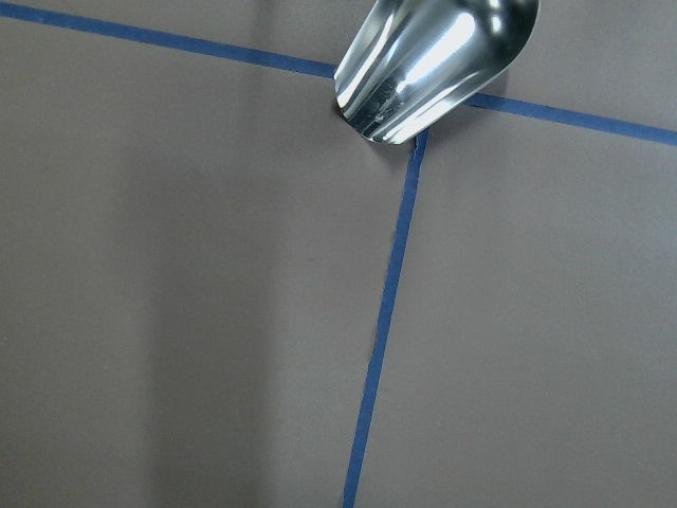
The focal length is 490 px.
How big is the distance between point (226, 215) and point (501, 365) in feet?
0.781

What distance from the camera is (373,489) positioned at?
15.01 inches

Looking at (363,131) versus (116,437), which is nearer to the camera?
(363,131)

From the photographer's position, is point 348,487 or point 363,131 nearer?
point 363,131

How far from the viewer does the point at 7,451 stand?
1.235ft

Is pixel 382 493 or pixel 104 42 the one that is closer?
pixel 104 42

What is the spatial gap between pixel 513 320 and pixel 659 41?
0.232 m

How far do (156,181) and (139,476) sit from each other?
0.228m

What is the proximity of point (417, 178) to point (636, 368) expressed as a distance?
0.224 metres

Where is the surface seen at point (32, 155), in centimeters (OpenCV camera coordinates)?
(-22.7, -7.2, 36.0)

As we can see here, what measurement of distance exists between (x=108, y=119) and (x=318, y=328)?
22.0 cm

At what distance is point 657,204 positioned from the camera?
36.7cm

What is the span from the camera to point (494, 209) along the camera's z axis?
1.201 feet

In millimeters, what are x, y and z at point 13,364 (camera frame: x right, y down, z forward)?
(-249, 86, 372)

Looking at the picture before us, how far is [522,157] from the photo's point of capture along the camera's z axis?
0.363m

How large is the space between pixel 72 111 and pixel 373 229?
0.238 meters

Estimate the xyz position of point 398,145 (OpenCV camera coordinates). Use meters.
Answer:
(0.043, -0.079, 0.362)

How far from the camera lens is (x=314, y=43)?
0.357m

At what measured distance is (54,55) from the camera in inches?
13.99

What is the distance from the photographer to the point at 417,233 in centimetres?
36.7

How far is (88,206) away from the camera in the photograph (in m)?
0.363
